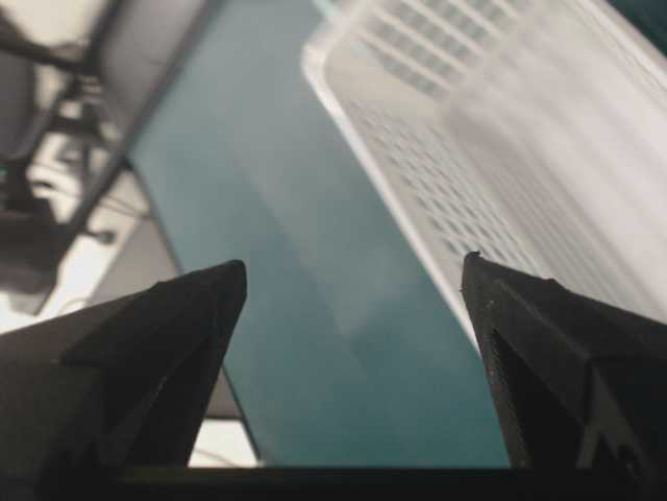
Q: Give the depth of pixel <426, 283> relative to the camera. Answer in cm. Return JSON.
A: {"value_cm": 46.4}
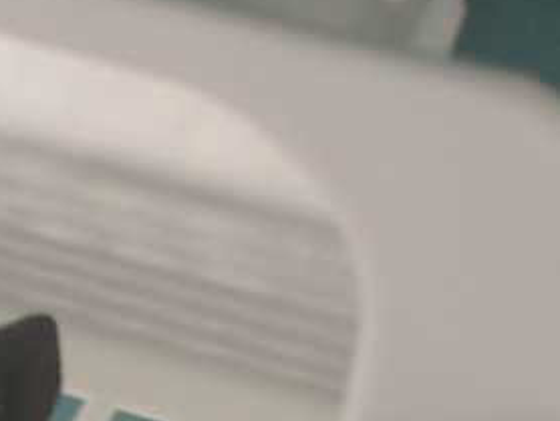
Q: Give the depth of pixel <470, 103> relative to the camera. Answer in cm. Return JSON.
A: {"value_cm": 6.1}
